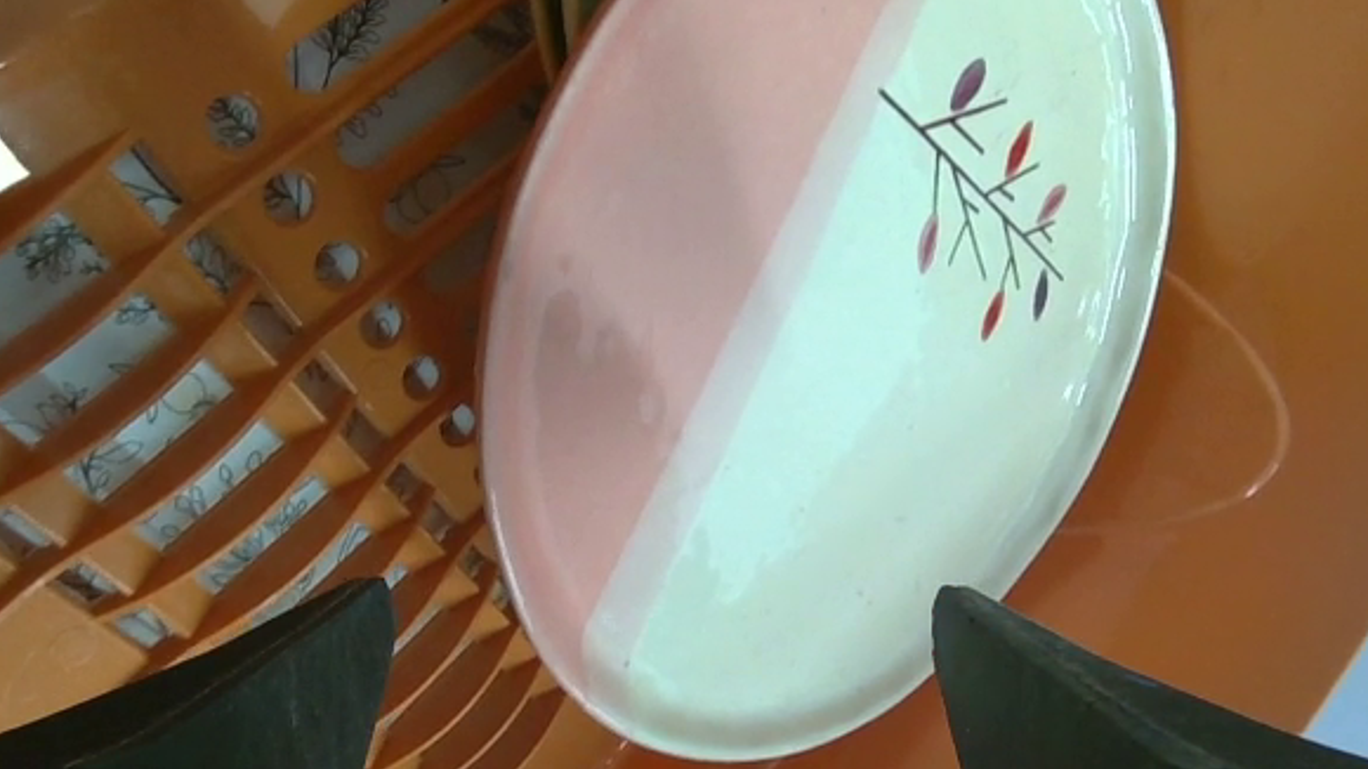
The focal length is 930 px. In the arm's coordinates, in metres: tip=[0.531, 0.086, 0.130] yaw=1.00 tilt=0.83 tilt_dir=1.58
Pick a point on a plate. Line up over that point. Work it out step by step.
Plate: at (831, 260)
Spot straight below the gripper: (562, 546)
Error right in the picture ≈ 0.066 m
Error up in the picture ≈ 0.043 m
Picture right, in the arm's axes = (cos(yaw), sin(yaw)) = (cos(1.00), sin(1.00)) = (0.540, 0.841)
Picture up, in the arm's axes = (-sin(yaw), cos(yaw)) = (-0.841, 0.540)
Move = error right × picture right + error up × picture up = 0.066 × (0.540, 0.841) + 0.043 × (-0.841, 0.540) = (-0.001, 0.079) m
Target = tip + move = (0.531, 0.086) + (-0.001, 0.079) = (0.530, 0.165) m
Length of the move = √((-0.001)² + 0.079²) = 0.079 m
Lined up before the move (within 0.02 m)? 0.079 ≥ 0.02, so no
